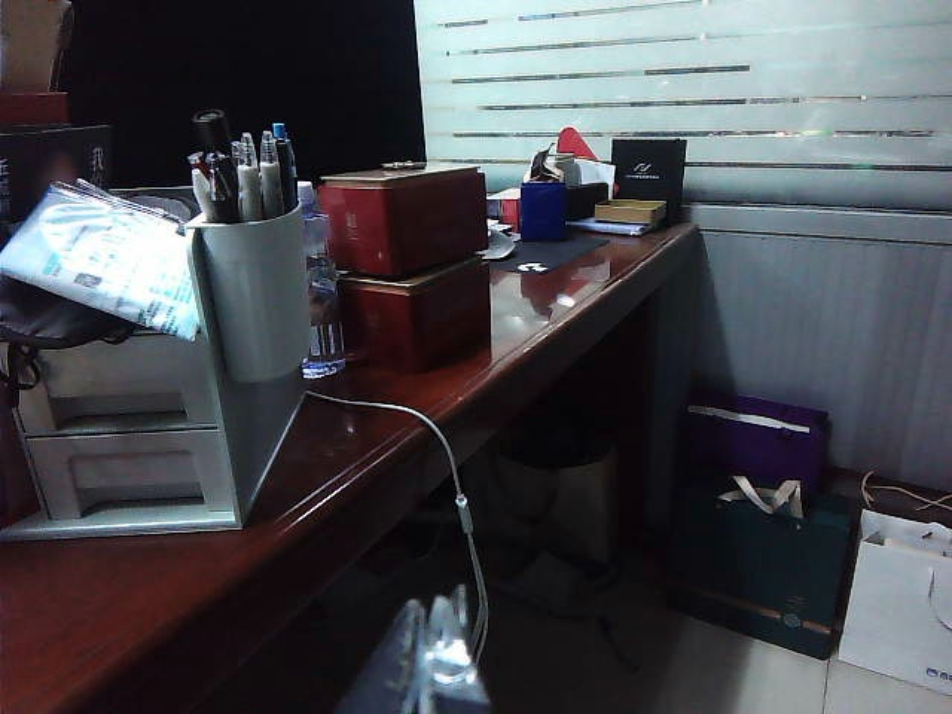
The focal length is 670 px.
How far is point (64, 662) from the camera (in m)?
0.325
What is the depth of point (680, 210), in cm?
133.2
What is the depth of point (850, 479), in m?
1.265
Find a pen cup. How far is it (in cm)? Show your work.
Pixel: (256, 268)
Opposite edges: (248, 224), (277, 376)
Apparent size = sqrt((277 - 248)^2 + (376 - 224)^2) = 155 px
Actual size ≈ 9.2 cm
Distance = focal length * actual size / apparent size = 670 * 9.2 / 155 = 39.8 cm
